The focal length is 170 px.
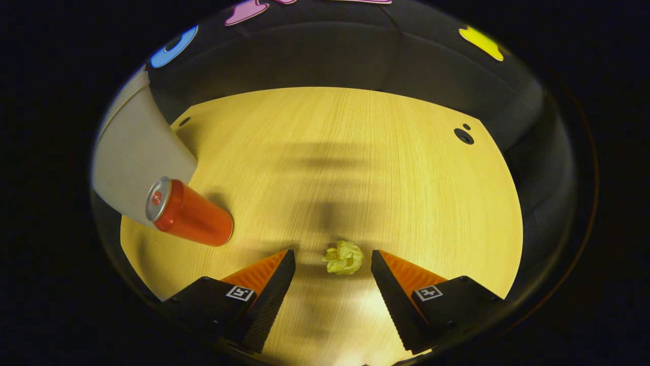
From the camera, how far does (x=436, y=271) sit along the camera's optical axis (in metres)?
0.147

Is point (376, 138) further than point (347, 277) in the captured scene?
Yes

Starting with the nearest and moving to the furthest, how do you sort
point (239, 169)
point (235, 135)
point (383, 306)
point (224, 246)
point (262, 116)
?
point (383, 306) → point (224, 246) → point (239, 169) → point (235, 135) → point (262, 116)

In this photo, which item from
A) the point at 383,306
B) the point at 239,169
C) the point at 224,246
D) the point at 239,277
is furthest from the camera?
the point at 239,169

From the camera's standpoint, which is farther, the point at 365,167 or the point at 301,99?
the point at 301,99

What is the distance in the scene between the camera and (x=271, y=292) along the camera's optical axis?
0.078 meters

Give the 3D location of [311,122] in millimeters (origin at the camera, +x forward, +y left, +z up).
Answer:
(279, 32, 142)

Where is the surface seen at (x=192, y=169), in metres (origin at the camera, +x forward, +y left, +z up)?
(0.224, 0.259, 0.042)

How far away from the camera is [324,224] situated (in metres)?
0.187

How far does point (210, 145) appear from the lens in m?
0.267

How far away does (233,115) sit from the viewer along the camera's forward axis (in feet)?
1.041

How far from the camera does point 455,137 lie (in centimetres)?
26.3

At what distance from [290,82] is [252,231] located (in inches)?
17.17

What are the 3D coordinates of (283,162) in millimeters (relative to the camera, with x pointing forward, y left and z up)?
(233, 67, 44)

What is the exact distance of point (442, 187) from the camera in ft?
0.672

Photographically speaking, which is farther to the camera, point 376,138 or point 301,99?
point 301,99

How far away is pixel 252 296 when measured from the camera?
0.065 m

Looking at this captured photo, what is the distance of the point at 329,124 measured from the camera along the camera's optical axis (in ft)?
0.898

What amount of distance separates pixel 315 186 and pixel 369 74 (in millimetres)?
352

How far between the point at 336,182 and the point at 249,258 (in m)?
0.161

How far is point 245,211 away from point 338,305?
181 millimetres

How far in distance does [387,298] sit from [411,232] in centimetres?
11.3

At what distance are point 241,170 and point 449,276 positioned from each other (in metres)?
0.357
